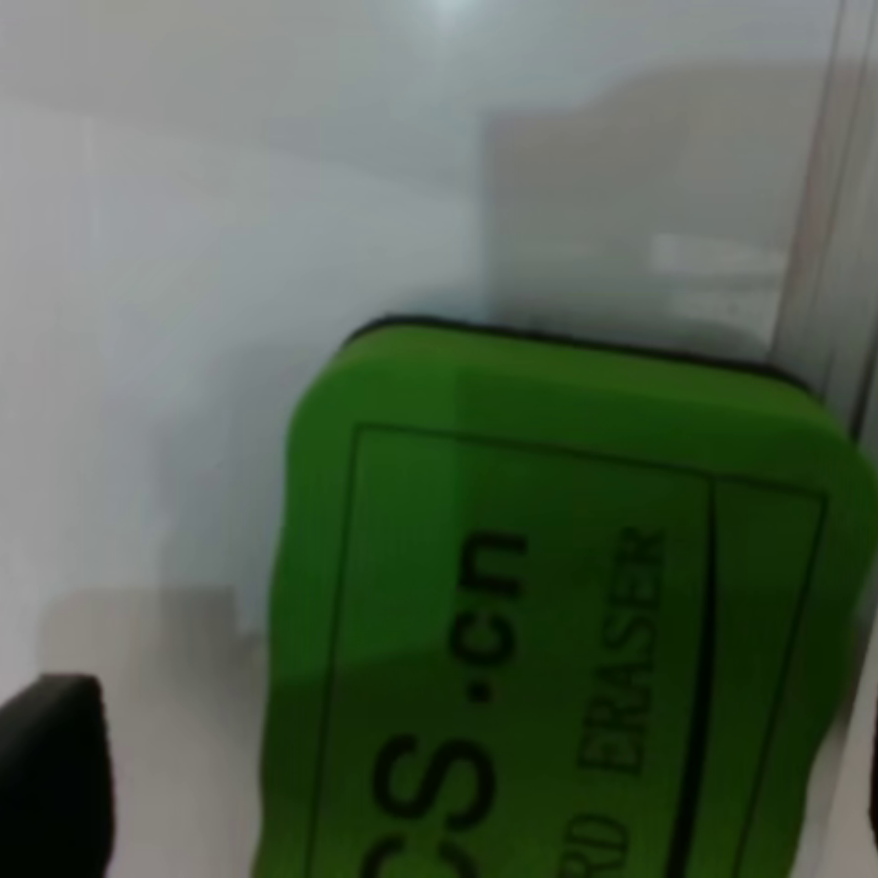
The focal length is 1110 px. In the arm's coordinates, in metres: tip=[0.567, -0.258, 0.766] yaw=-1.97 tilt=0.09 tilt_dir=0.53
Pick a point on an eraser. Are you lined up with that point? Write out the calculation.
Eraser: at (566, 622)
Spot straight below the gripper: (483, 708)
Gap right in the picture ≈ 0.009 m
Gap up in the picture ≈ 0.010 m
Picture right, in the arm's axes = (cos(yaw), sin(yaw)) = (cos(-1.97), sin(-1.97)) = (-0.389, -0.921)
Picture up, in the arm's axes = (-sin(yaw), cos(yaw)) = (0.921, -0.389)
Move = gap right · picture right + gap up · picture up = 0.009 · (-0.389, -0.921) + 0.010 · (0.921, -0.389) = (0.006, -0.012) m
New position = tip + move = (0.567, -0.258) + (0.006, -0.012) = (0.573, -0.270) m
Distance to move = √(0.006² + (-0.012)²) = 0.013 m
Lined up (within 0.02 m)? 0.013 < 0.02, so yes
